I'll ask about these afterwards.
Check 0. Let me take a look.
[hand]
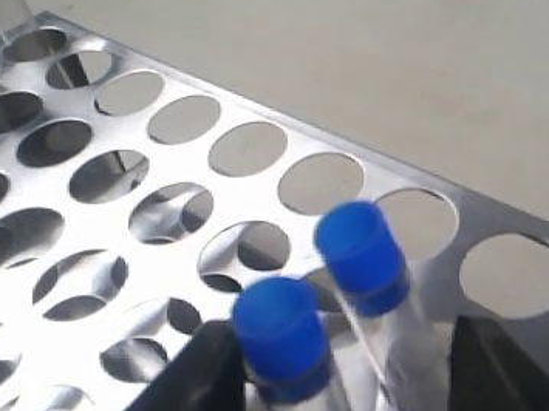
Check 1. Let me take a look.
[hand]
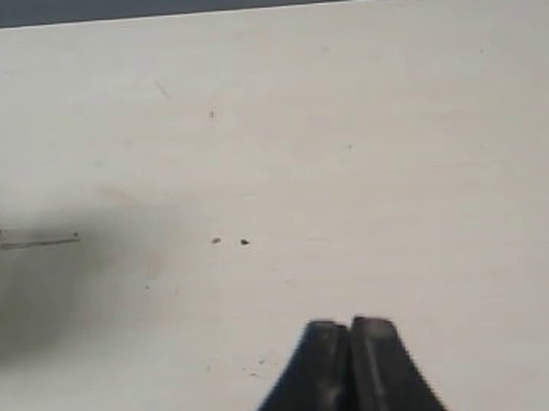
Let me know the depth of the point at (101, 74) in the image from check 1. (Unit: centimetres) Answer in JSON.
{"estimate_cm": 58.6}

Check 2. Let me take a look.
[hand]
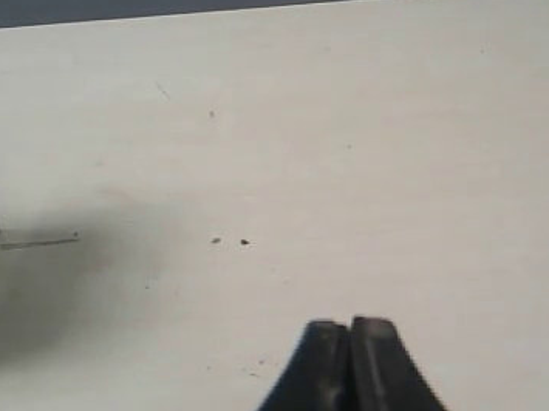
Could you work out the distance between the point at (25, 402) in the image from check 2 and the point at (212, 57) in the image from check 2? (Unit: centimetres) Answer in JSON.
{"estimate_cm": 31.6}

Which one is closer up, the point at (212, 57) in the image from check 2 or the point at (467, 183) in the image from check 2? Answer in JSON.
{"estimate": "point at (467, 183) in the image from check 2"}

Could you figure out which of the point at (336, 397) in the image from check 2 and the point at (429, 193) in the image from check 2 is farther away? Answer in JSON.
{"estimate": "point at (429, 193) in the image from check 2"}

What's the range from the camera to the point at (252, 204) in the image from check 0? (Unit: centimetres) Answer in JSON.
{"estimate_cm": 18.1}

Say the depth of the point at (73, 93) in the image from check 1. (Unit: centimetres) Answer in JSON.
{"estimate_cm": 56.9}

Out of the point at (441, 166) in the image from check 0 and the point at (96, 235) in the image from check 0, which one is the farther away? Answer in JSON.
{"estimate": "point at (441, 166) in the image from check 0"}

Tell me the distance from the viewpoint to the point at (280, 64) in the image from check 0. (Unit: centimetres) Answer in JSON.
{"estimate_cm": 38.6}

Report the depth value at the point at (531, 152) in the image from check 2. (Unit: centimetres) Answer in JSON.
{"estimate_cm": 44.7}

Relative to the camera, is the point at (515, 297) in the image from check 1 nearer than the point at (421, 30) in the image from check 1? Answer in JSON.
{"estimate": true}

